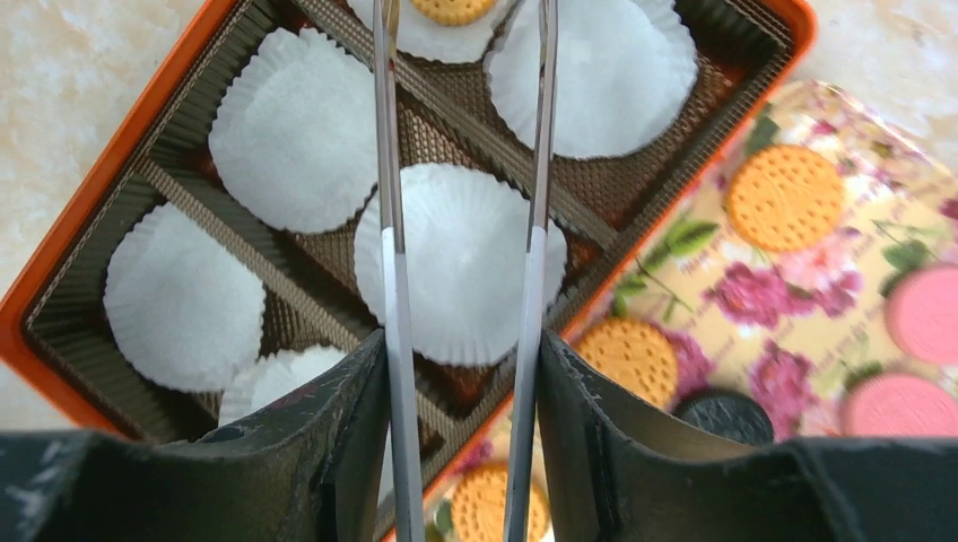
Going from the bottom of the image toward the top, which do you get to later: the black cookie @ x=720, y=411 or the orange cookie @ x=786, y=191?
the orange cookie

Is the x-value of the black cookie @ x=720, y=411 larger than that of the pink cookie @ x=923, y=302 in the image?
no

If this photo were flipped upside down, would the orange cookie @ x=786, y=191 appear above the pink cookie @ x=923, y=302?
no

